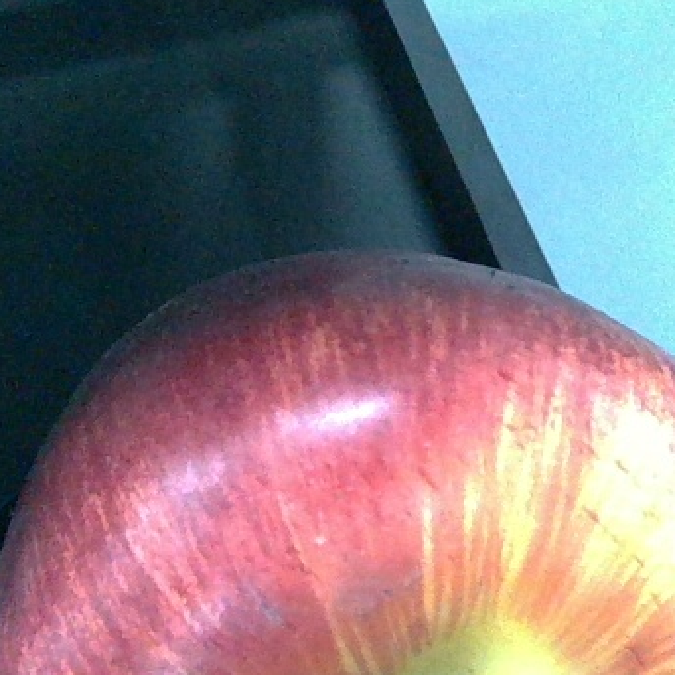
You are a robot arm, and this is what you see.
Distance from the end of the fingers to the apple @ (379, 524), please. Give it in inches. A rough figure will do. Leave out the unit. 2
